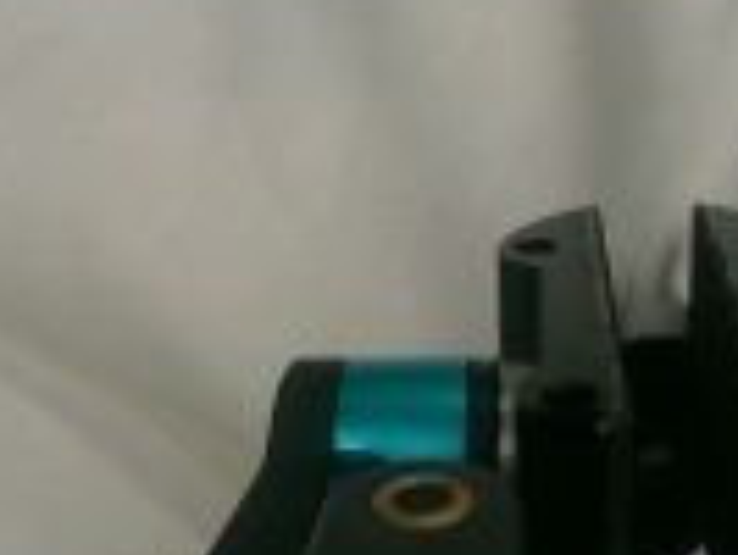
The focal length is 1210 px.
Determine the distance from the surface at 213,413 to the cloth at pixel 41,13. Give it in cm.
That's roughly 7.1 cm.
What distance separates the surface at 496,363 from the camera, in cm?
It's 8.9 cm away.
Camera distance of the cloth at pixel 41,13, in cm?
I'd estimate 17.4 cm.
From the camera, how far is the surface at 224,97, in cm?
The surface at 224,97 sits about 16.4 cm away.
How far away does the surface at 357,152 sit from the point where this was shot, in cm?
The surface at 357,152 sits about 15.4 cm away.
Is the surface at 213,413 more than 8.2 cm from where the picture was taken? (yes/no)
yes
